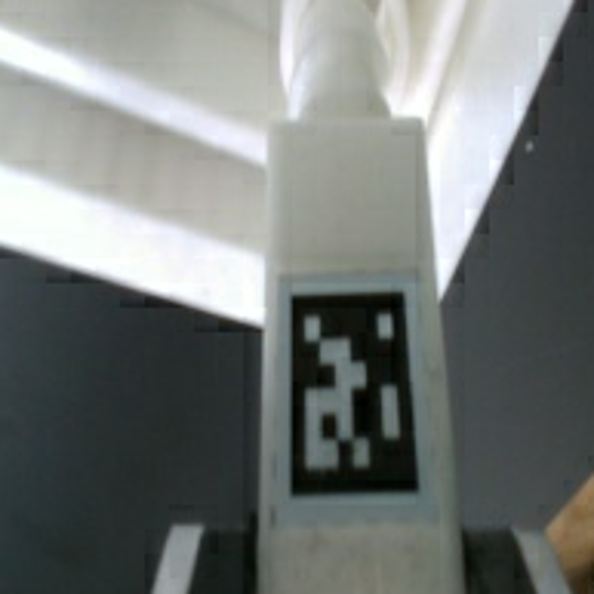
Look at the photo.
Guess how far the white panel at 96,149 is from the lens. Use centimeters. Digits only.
15.4

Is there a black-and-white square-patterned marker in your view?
Yes, there is one in view.

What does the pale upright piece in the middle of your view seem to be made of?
It seems to be made of plastic.

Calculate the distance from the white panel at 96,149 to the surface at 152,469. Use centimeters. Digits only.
14.3

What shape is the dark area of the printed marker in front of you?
A tall rectangle.

